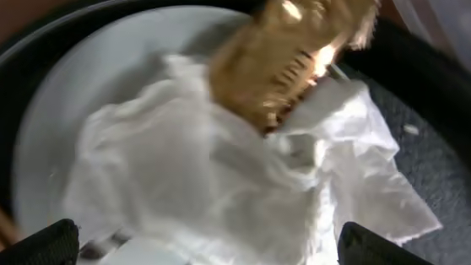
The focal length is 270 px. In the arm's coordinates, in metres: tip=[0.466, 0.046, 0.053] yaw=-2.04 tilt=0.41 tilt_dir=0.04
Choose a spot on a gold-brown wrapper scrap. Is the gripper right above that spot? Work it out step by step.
Gold-brown wrapper scrap: at (289, 51)
Spot straight below the gripper: (220, 206)
Gap right in the image ~ 0.029 m
Gap up in the image ~ 0.069 m
Image right, in the arm's axes = (cos(yaw), sin(yaw)) = (cos(-2.04), sin(-2.04)) = (-0.452, -0.892)
Image up, in the arm's axes = (-sin(yaw), cos(yaw)) = (0.892, -0.452)
Move = gap right * image right + gap up * image up = 0.029 * (-0.452, -0.892) + 0.069 * (0.892, -0.452) = (0.048, -0.057) m
Goal = tip + move = (0.466, 0.046) + (0.048, -0.057) = (0.514, -0.011) m
Distance to move = sqrt(0.048**2 + (-0.057)**2) = 0.075 m
Lined up (within 0.02 m)? 0.075 >= 0.02, so no
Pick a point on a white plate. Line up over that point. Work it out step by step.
White plate: at (58, 119)
Spot straight below the gripper: (220, 206)
Gap right in the image ~ -0.101 m
Gap up in the image ~ 0.038 m
Image right, in the arm's axes = (cos(yaw), sin(yaw)) = (cos(-2.04), sin(-2.04)) = (-0.452, -0.892)
Image up, in the arm's axes = (-sin(yaw), cos(yaw)) = (0.892, -0.452)
Move = gap right * image right + gap up * image up = -0.101 * (-0.452, -0.892) + 0.038 * (0.892, -0.452) = (0.080, 0.073) m
Goal = tip + move = (0.466, 0.046) + (0.080, 0.073) = (0.546, 0.119) m
Distance to move = sqrt(0.080**2 + 0.073**2) = 0.108 m
Already lined up (within 0.02 m)? 0.108 >= 0.02, so no
